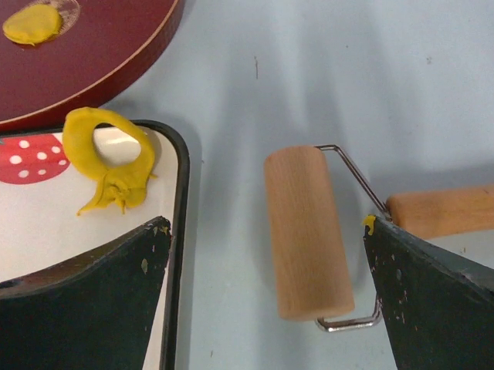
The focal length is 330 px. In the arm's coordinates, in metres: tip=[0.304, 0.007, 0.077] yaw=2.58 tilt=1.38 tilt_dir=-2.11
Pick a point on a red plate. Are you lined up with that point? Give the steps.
Red plate: at (11, 86)
Spot straight below the gripper: (273, 246)
Offset right in the picture: about -0.238 m
Offset up in the picture: about 0.162 m
Picture right, in the arm's axes = (cos(yaw), sin(yaw)) = (cos(2.58), sin(2.58)) = (-0.846, 0.533)
Picture up, in the arm's axes = (-sin(yaw), cos(yaw)) = (-0.533, -0.846)
Move = offset right * picture right + offset up * picture up = -0.238 * (-0.846, 0.533) + 0.162 * (-0.533, -0.846) = (0.115, -0.264) m
Target = tip + move = (0.304, 0.007) + (0.115, -0.264) = (0.419, -0.257) m
Distance to move = sqrt(0.115^2 + (-0.264)^2) = 0.288 m
Lined up (within 0.02 m)? 0.288 >= 0.02, so no
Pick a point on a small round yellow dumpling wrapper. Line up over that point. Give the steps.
Small round yellow dumpling wrapper: at (34, 23)
Spot straight below the gripper: (273, 246)
Offset right in the picture: about -0.235 m
Offset up in the picture: about 0.237 m
Picture right, in the arm's axes = (cos(yaw), sin(yaw)) = (cos(2.58), sin(2.58)) = (-0.846, 0.533)
Picture up, in the arm's axes = (-sin(yaw), cos(yaw)) = (-0.533, -0.846)
Move = offset right * picture right + offset up * picture up = -0.235 * (-0.846, 0.533) + 0.237 * (-0.533, -0.846) = (0.072, -0.326) m
Target = tip + move = (0.304, 0.007) + (0.072, -0.326) = (0.376, -0.319) m
Distance to move = sqrt(0.072^2 + (-0.326)^2) = 0.334 m
Lined up before moving (within 0.02 m)? 0.334 >= 0.02, so no
